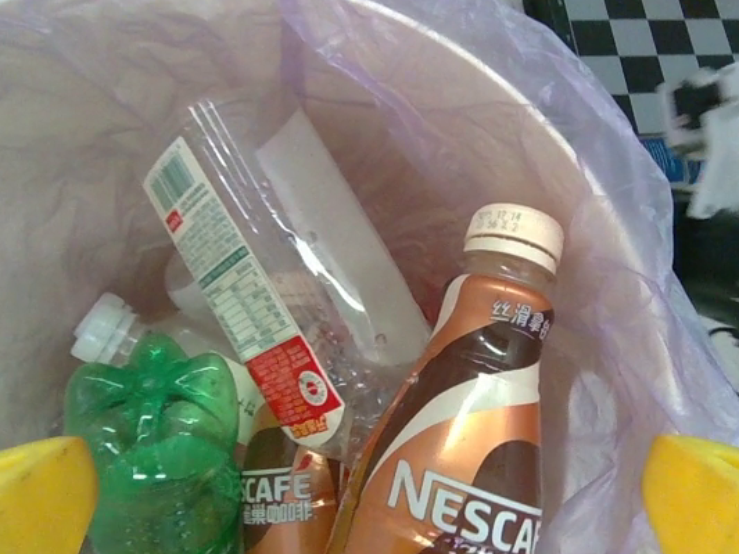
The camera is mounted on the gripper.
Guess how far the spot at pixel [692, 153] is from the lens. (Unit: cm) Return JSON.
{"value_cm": 28.6}
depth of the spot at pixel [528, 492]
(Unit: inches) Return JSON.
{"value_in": 5.9}
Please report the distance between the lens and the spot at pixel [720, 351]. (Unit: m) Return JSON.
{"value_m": 0.483}
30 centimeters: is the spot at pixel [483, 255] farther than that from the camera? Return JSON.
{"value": false}
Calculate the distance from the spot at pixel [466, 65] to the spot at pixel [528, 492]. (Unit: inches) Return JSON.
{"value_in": 4.9}
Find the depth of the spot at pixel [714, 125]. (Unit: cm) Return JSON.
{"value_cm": 26.7}
